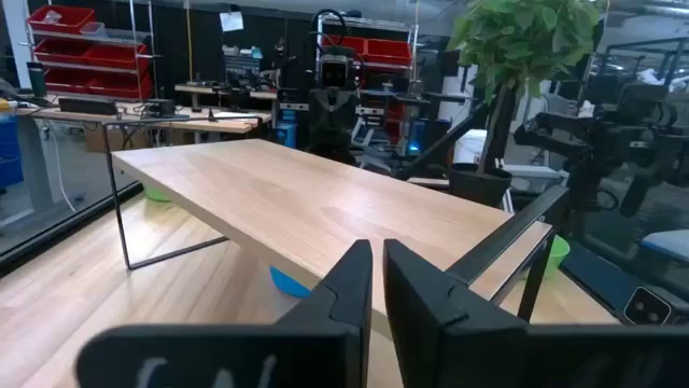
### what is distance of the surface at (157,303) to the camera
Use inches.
15in

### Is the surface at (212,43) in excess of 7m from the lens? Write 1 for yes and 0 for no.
0

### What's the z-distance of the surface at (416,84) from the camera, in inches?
139in

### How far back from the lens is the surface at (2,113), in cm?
169cm

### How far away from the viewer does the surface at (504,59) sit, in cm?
56cm

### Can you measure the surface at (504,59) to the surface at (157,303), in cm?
60cm

